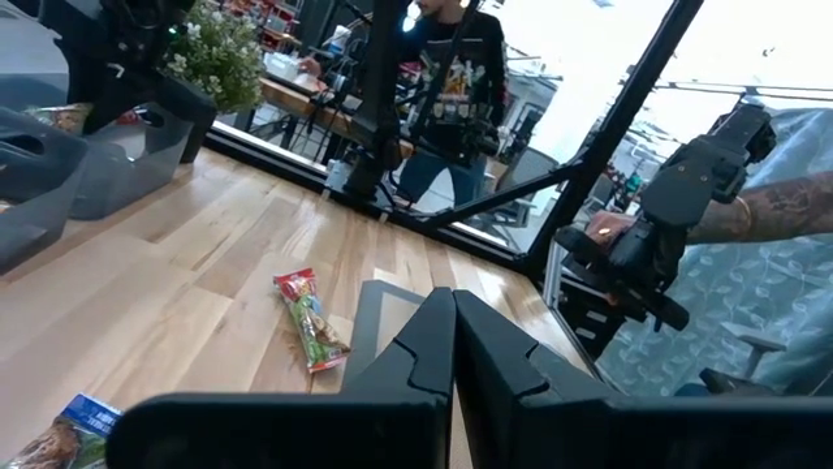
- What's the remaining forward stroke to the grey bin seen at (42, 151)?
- about 0.239m
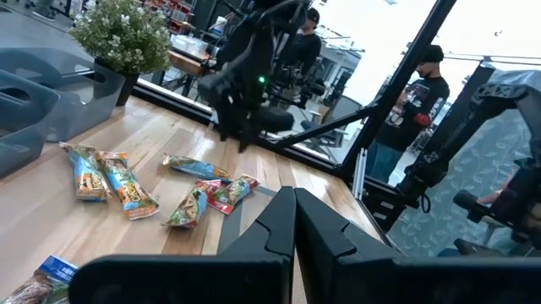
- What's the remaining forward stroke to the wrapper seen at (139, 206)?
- about 0.195m
